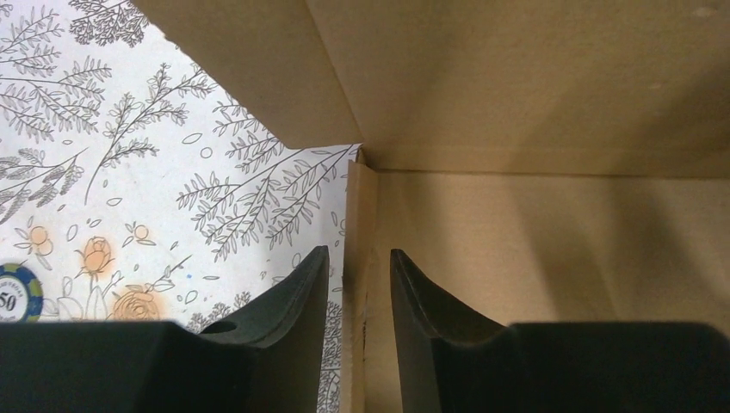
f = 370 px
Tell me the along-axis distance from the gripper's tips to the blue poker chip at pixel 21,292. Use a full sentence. Along the tool axis, the blue poker chip at pixel 21,292 sits beyond the tool tip by 1.3 centimetres.
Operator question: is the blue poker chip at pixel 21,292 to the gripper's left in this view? yes
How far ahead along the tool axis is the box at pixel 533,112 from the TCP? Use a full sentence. The gripper's remaining advance to be level with the box at pixel 533,112 is 0.7 centimetres.
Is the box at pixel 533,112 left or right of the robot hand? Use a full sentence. Relative to the end effector, the box at pixel 533,112 falls on the right.
